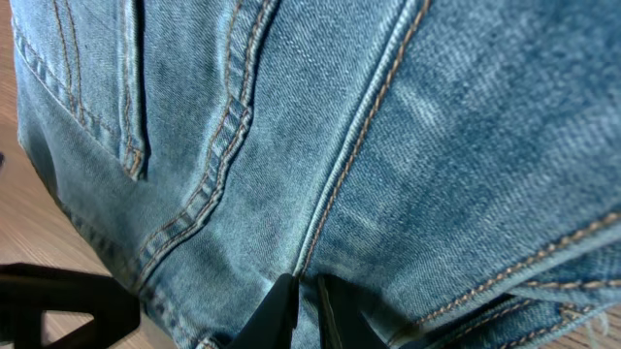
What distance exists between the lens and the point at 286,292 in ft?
0.26

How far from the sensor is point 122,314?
0.12 metres

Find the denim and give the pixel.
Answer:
(389, 126)

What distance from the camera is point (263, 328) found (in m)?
0.06

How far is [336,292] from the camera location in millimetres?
79

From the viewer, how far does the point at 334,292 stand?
0.08 meters

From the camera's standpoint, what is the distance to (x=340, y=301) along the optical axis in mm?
72
